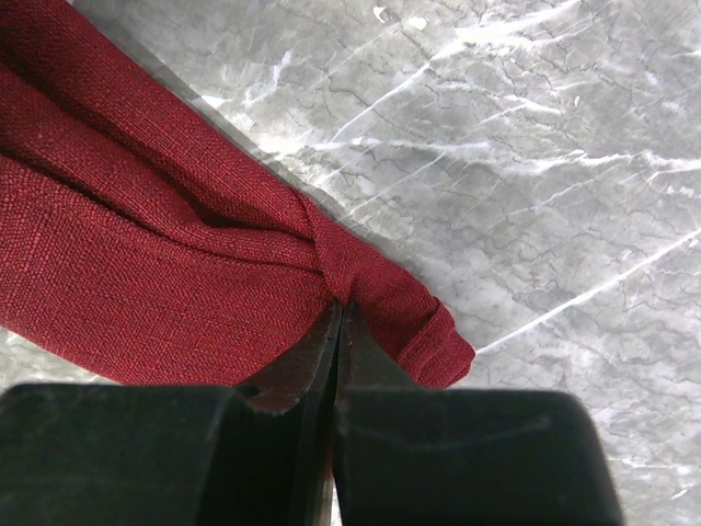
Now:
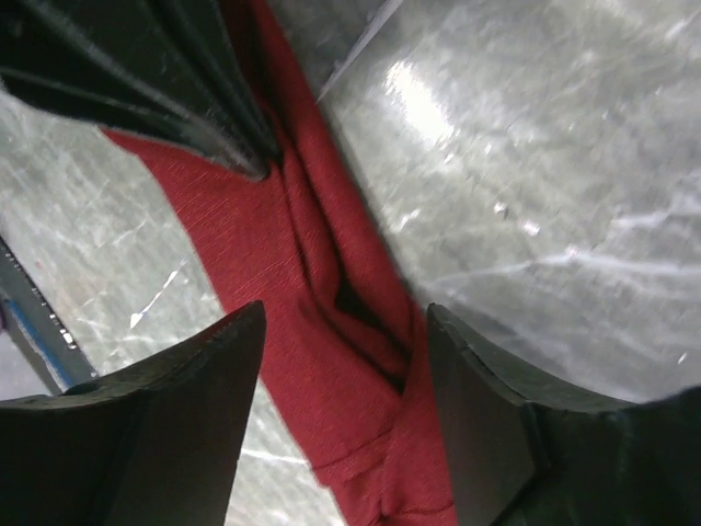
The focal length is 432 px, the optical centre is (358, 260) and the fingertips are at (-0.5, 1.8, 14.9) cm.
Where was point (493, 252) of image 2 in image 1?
[389, 67]
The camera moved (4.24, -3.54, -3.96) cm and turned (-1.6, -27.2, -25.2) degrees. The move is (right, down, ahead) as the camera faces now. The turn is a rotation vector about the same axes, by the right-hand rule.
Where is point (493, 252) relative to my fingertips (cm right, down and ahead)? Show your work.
In image 1: (389, 67)
Lens distortion: small
Without the rotation = (389, 67) rotated by (1.6, 27.2, 25.2) degrees = (727, 98)
Disparity in x = 727 - 493 = 234 px
Pixels from centre = 727 - 358 = 369 px
Depth = (focal length * move right - pixels from centre * move ahead) / disparity = (432 * 4.24 - 369 * (-3.96)) / 234 = (1831.68 - (-1461.24)) / 234 = 3292.92 / 234 = 14.1 cm
Right of the camera = (x - centre x) * depth / focal length = (493 - 358) * 14.1 / 432 = 4.4 cm
Down from the camera = (y - centre y) * depth / focal length = (252 - 260) * 14.1 / 432 = -0.3 cm
From the fingertips = (right, down, depth) - fingertips = (4.4, -0.3, 14.1) - (-0.5, 1.8, 14.9) = (4.9, -2.1, -0.8) cm
Between the fingers? no
